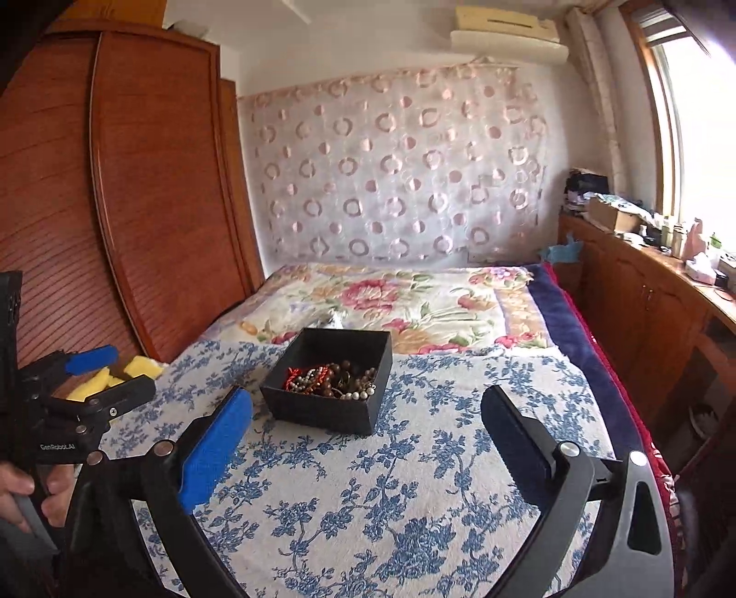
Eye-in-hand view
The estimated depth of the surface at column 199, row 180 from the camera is 1012mm.
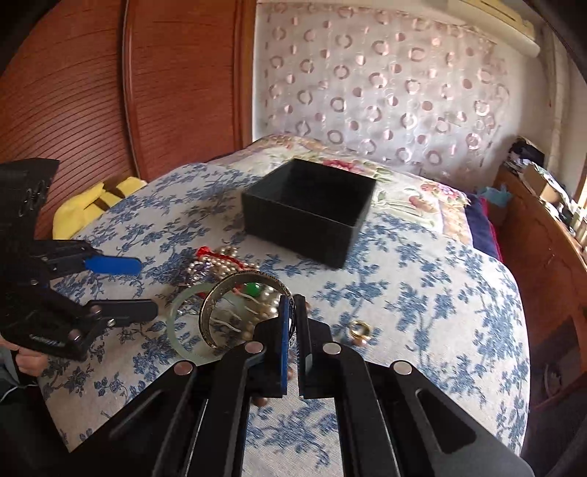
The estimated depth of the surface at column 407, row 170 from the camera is 1807mm.
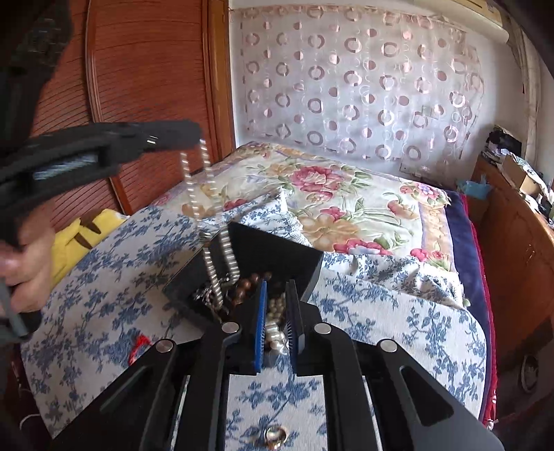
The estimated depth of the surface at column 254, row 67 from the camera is 1612mm.
